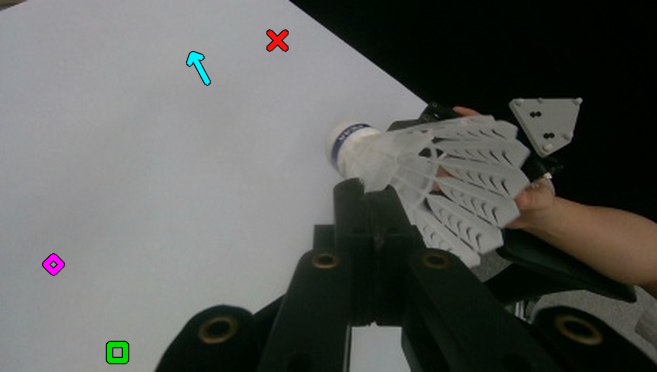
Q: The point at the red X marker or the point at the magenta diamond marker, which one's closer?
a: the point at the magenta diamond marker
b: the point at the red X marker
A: a: the point at the magenta diamond marker
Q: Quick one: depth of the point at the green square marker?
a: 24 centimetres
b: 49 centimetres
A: a: 24 centimetres
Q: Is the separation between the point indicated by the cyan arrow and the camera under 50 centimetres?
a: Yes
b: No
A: a: Yes
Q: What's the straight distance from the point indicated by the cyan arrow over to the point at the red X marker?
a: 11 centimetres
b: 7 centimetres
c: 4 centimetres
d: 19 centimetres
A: a: 11 centimetres
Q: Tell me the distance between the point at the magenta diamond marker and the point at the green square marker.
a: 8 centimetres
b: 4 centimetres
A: a: 8 centimetres
